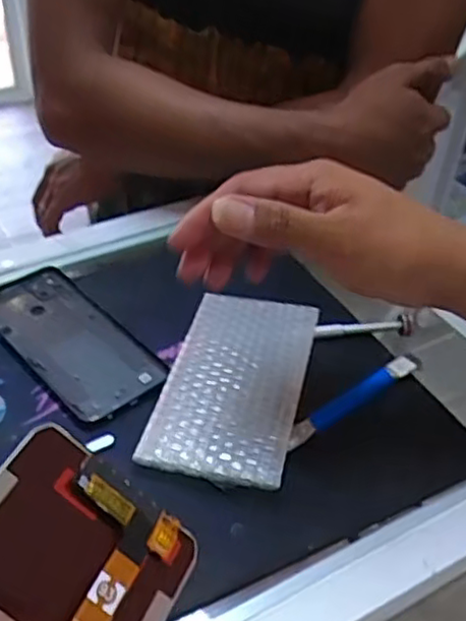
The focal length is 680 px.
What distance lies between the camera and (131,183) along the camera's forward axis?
27.93 inches

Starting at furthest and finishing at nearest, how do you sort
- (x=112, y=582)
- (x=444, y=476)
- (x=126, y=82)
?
(x=126, y=82) > (x=444, y=476) > (x=112, y=582)

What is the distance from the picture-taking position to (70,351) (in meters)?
0.483

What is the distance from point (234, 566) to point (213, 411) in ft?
0.318

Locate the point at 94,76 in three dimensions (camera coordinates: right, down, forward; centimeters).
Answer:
(-11.4, -19.2, 56.3)

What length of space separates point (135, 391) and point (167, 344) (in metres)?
0.051

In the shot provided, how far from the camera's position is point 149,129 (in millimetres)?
580

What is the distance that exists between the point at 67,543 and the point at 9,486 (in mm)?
25

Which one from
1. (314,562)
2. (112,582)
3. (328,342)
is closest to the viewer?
(112,582)

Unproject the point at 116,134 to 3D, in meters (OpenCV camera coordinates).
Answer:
(-0.100, -0.151, 0.589)

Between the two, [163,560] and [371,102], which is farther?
[371,102]

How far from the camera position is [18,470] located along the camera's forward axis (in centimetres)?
21.0

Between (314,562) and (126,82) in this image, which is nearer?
(314,562)

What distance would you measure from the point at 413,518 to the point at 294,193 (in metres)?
0.203

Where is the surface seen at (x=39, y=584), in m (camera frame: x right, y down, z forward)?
(-0.057, 0.081, 0.197)

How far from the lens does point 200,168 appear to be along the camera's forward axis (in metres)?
0.607

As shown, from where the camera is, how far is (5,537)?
19.8 cm

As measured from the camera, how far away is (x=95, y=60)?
57.3 centimetres

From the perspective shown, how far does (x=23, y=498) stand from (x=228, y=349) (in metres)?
0.276

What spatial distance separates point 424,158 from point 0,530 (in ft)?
1.690

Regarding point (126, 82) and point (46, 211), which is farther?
point (46, 211)

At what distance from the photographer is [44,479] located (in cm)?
21.3

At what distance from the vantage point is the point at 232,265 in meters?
0.393
